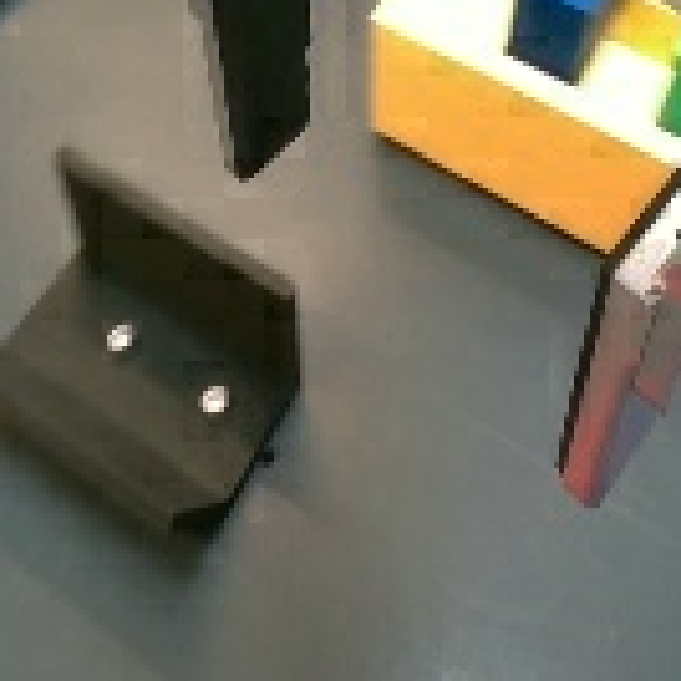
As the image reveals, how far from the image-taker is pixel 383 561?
1.016 feet

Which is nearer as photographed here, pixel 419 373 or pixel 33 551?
pixel 33 551

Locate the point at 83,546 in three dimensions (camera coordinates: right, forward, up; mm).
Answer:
(-102, 314, -62)

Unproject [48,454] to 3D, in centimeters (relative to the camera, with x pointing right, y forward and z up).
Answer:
(-12.2, 33.5, -3.6)

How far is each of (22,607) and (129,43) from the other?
0.259 m

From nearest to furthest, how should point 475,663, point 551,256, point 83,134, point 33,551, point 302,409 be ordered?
point 475,663 < point 33,551 < point 302,409 < point 551,256 < point 83,134

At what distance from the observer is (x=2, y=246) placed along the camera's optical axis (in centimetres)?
39.2

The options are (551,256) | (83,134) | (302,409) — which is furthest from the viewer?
(83,134)

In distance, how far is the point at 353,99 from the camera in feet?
1.448

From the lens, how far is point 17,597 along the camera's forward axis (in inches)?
11.99

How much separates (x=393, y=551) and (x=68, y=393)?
14.6cm

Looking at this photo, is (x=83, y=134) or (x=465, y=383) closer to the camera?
(x=465, y=383)

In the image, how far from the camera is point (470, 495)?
12.75 inches

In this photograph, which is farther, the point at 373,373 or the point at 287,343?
the point at 373,373

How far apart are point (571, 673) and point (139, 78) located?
32.5cm

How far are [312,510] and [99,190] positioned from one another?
0.137 metres

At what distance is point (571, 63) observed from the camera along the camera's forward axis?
0.360 metres

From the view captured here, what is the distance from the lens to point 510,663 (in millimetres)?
289

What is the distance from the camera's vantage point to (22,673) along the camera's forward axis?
0.951 feet

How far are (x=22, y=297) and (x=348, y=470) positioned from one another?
167 millimetres

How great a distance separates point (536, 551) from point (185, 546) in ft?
0.460

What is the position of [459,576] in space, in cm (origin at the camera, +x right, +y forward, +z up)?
(4.7, 30.6, -7.0)

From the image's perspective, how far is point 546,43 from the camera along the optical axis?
363mm
